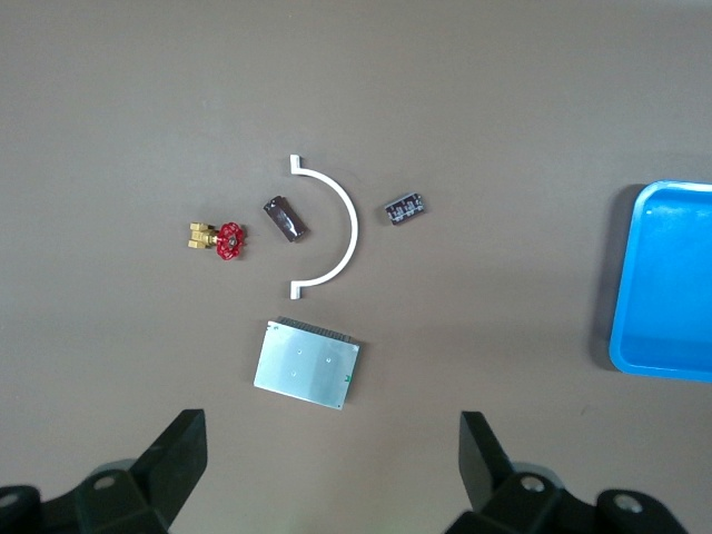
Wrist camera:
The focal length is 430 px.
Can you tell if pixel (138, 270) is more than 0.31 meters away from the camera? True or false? true
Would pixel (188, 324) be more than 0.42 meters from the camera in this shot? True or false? true
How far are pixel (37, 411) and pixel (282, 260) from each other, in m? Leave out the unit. 0.459
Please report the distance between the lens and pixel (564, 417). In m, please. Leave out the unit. 0.631
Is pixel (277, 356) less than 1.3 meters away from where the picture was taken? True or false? true
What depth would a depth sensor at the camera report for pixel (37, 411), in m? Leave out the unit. 0.667
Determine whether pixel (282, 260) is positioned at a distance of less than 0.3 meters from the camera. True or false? false
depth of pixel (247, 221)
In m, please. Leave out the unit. 0.615
